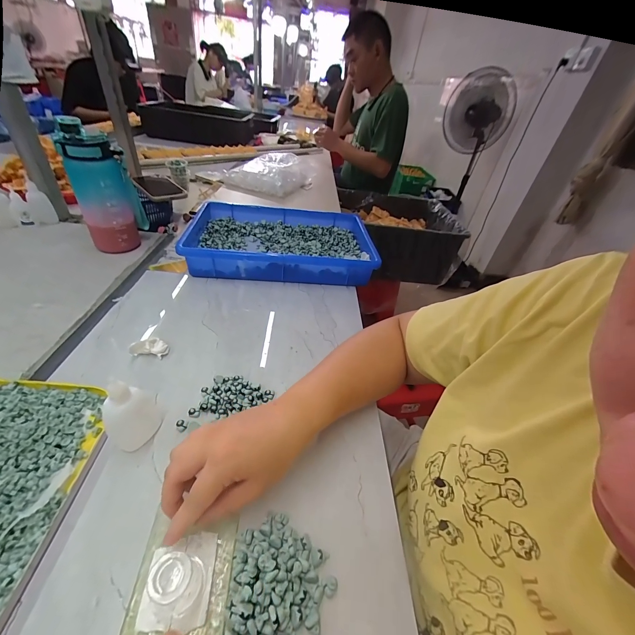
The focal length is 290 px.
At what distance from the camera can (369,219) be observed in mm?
1404

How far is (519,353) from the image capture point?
22.7 cm

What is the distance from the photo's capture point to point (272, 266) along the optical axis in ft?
1.746

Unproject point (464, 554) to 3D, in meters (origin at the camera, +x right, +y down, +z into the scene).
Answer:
(0.114, 0.183, 0.223)

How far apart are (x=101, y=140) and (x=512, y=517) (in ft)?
2.330

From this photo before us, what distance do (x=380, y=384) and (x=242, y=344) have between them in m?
0.204

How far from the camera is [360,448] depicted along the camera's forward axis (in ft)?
1.052

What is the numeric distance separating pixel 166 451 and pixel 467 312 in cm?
33.7

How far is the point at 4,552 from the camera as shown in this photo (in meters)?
0.218

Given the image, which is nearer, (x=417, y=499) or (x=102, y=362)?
(x=417, y=499)

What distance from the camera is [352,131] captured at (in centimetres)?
167.2

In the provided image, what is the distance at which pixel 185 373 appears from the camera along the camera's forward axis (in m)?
0.370

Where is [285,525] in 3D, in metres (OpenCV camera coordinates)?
(-0.029, 0.187, 0.259)

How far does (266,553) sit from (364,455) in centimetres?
13.1

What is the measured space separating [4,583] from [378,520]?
0.946ft

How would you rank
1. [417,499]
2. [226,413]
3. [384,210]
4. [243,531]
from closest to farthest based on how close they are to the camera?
[243,531]
[417,499]
[226,413]
[384,210]

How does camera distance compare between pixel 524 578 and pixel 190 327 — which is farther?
pixel 190 327

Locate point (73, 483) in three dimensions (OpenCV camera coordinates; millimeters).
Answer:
(-220, 149, 259)

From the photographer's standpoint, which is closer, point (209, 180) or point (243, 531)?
point (243, 531)

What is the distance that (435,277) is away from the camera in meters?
1.276

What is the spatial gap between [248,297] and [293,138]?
1.677m

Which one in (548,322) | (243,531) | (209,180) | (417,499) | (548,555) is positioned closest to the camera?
(548,555)

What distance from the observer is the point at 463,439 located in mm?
256
